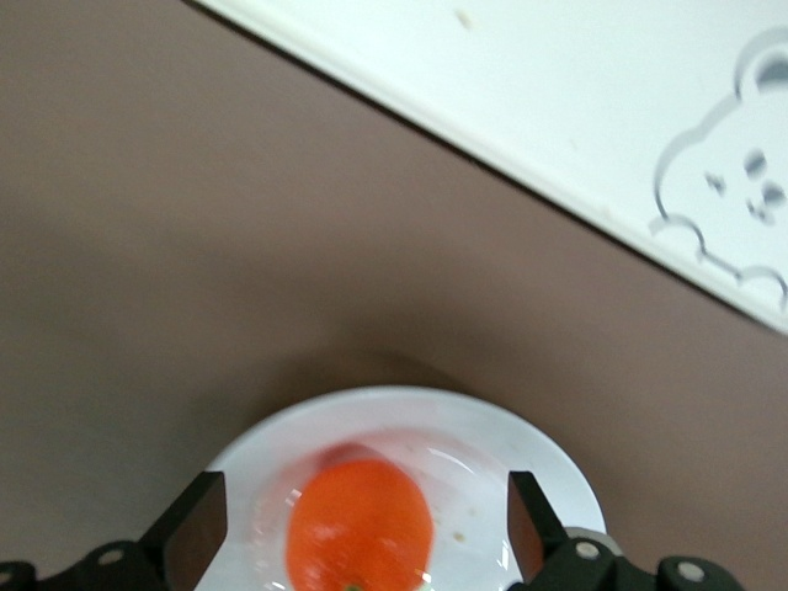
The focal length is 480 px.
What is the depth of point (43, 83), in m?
0.20
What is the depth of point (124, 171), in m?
0.21
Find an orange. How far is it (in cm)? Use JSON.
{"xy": [360, 528], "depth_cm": 22.2}
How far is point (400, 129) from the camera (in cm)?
21.2
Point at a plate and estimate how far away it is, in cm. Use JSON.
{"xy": [456, 442], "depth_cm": 24.3}
